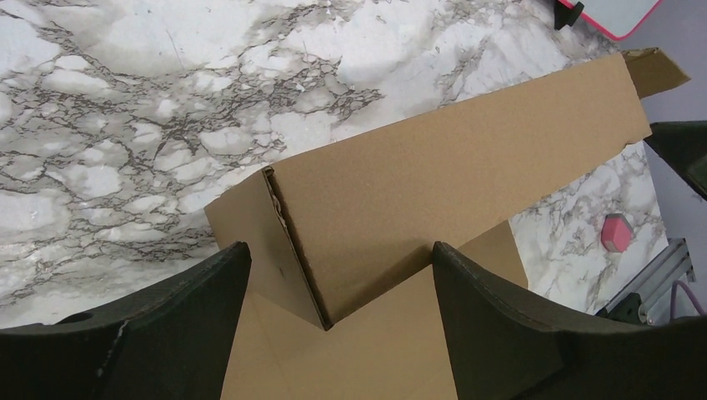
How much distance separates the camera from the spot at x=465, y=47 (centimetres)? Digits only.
43.8
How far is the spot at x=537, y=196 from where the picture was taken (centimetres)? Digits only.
17.9
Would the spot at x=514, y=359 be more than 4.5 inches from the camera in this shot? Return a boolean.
False
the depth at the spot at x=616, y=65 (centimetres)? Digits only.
23.4
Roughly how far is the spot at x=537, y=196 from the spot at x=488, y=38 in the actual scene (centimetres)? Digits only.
36.0
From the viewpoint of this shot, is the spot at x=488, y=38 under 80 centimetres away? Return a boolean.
True
